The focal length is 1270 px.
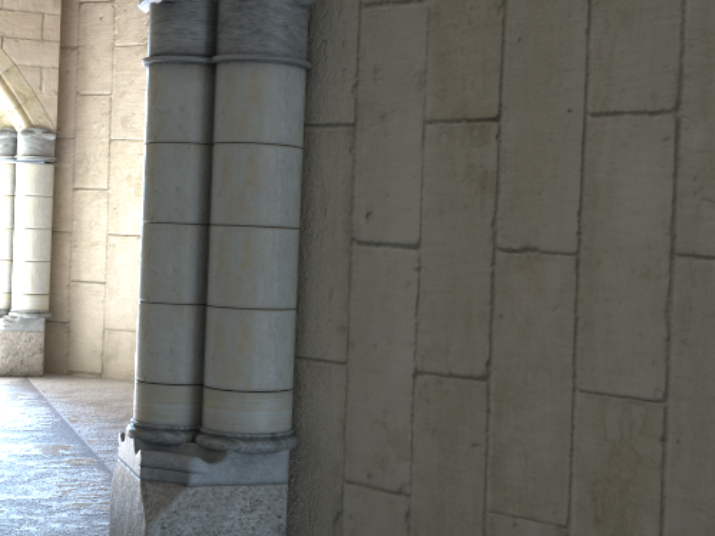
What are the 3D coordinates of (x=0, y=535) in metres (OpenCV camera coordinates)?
(-1.19, 0.89, 4.23)

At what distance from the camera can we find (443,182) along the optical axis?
3.40 meters

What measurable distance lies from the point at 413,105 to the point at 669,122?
78cm

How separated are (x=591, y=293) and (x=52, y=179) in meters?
6.64

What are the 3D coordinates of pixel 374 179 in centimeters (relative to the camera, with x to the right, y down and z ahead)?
(5, -25, 356)

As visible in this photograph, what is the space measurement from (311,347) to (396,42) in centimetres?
91

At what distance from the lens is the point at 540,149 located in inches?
126

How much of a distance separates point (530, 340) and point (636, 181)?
489 millimetres

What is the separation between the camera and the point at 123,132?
9.09m

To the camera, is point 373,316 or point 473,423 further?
point 373,316

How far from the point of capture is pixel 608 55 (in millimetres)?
3078

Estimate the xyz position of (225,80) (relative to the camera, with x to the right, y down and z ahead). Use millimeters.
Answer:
(-371, -527, 3586)

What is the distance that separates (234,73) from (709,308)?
4.85 feet

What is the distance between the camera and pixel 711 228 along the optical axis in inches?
114

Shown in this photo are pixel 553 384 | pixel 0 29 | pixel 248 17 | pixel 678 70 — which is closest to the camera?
pixel 678 70

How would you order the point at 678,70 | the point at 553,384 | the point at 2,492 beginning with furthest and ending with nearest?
the point at 2,492, the point at 553,384, the point at 678,70

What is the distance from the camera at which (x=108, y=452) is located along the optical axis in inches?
235

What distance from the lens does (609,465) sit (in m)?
3.05

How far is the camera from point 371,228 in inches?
140

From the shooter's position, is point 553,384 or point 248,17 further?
point 248,17

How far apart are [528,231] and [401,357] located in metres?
0.53

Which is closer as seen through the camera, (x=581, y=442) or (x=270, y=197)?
(x=581, y=442)

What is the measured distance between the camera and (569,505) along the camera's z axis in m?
3.13
